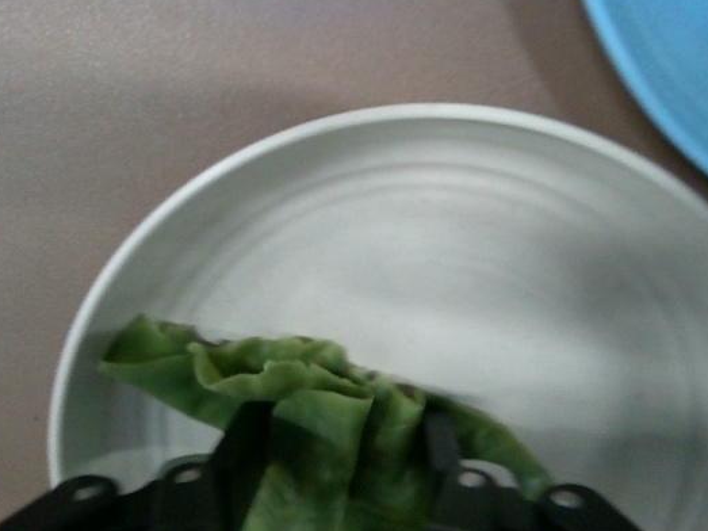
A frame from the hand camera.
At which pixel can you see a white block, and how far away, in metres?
not visible
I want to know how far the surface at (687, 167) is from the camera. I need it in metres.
0.134 m
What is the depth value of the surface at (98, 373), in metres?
0.142 m
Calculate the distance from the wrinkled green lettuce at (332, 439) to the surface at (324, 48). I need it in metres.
0.102 m
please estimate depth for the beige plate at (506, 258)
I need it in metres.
0.139 m
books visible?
no
